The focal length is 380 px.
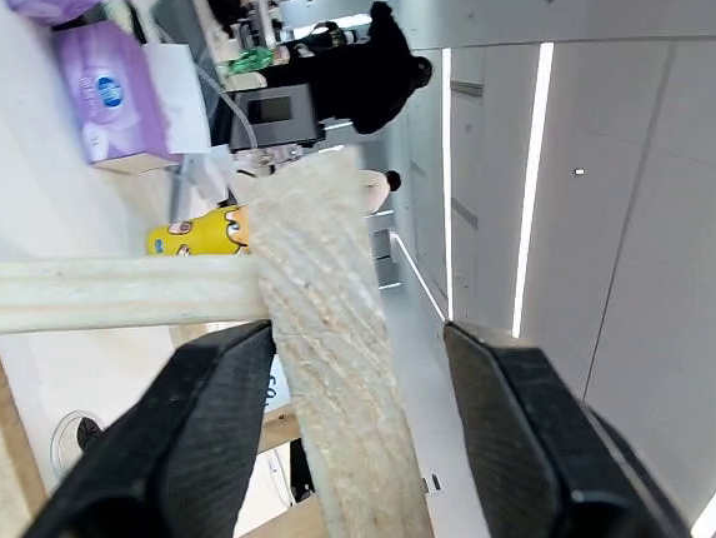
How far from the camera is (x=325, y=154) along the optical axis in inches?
3.66

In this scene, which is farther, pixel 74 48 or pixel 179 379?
pixel 74 48

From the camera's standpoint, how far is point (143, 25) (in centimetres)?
61.5

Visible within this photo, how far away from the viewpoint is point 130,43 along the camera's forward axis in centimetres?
39.7

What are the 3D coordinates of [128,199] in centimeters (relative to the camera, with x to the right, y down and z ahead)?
(-26.8, -8.0, 45.1)

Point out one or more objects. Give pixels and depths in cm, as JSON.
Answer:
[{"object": "purple tissue box", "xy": [110, 84], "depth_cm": 38.1}]

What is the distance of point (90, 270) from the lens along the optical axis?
9.9 centimetres

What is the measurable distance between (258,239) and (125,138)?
1.257 ft

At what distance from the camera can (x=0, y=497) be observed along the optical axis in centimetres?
20.7

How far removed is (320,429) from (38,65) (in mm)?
439

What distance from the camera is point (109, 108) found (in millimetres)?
384

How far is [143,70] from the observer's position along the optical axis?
410 mm

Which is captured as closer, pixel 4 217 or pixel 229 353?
pixel 229 353

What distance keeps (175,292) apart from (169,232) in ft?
1.39

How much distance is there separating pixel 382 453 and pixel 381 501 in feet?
0.03

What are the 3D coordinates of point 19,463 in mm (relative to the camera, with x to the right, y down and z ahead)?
(-212, 121, 224)

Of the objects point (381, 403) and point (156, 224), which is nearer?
point (381, 403)

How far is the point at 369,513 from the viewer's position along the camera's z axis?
8.1cm
